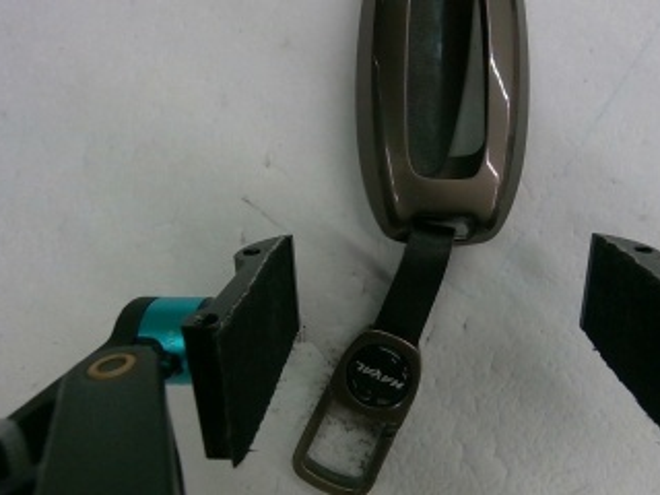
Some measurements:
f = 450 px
longest dimension the dark strap Answer: I'd guess 2.8 centimeters.
width of the dark strap? Answer: Probably around 1.0 centimeters.
